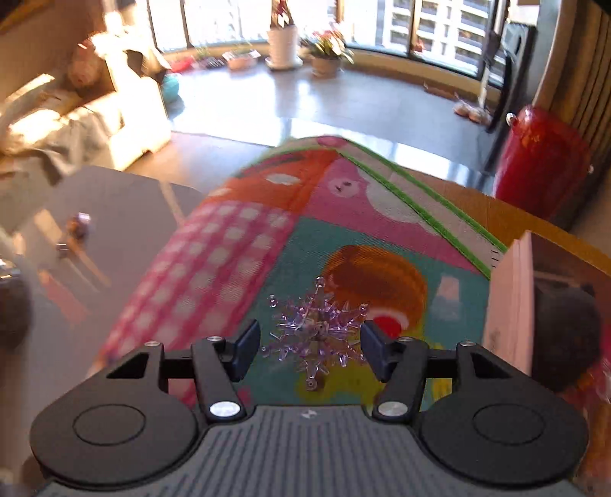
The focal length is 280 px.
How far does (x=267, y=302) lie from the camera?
0.704 feet

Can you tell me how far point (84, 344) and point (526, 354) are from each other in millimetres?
474

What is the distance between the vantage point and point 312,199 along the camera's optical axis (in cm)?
27.8

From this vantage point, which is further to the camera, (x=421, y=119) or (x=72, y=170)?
(x=421, y=119)

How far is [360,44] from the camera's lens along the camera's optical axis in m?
1.99

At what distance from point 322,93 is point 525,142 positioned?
158.0 centimetres

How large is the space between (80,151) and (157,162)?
44.4 centimetres

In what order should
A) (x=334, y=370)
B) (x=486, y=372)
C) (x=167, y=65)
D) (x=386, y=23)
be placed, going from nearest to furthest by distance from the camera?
(x=486, y=372) < (x=334, y=370) < (x=167, y=65) < (x=386, y=23)

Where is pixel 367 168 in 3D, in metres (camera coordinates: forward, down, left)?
(0.311, -0.104, -0.067)

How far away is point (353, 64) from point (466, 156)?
4.635ft

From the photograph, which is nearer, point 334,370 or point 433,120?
point 334,370

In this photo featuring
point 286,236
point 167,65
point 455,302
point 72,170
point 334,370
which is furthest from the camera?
point 167,65

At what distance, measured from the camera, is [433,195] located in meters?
0.29

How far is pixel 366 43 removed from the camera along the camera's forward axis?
200.6 centimetres

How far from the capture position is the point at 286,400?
0.17 m

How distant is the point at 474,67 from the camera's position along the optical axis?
172.6 cm

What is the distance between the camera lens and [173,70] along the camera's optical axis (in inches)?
93.04

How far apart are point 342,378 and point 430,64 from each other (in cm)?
257.2

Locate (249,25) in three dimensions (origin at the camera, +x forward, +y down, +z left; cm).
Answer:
(213.7, -238.5, 60.8)

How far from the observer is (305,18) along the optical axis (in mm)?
1851

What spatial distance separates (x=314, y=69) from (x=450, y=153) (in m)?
1.37

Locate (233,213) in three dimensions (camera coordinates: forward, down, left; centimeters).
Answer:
(27.5, -4.5, 7.4)

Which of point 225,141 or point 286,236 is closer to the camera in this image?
point 286,236
